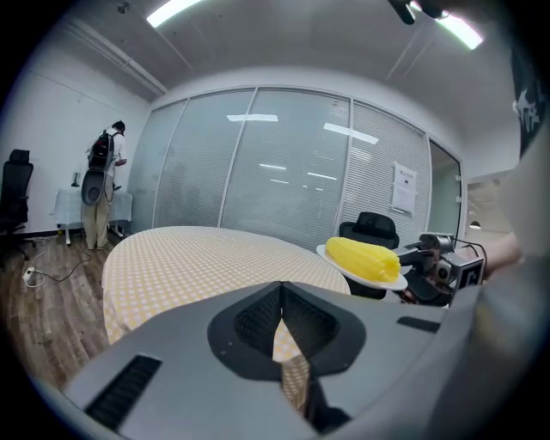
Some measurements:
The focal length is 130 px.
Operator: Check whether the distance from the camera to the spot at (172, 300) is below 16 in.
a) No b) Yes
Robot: b
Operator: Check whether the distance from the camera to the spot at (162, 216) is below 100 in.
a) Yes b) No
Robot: a
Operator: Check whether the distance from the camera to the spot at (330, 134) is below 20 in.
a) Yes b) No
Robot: b
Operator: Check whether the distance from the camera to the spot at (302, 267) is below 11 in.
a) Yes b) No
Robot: b
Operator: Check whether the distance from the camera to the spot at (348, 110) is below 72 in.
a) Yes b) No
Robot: a
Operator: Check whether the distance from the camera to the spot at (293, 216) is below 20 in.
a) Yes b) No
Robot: b
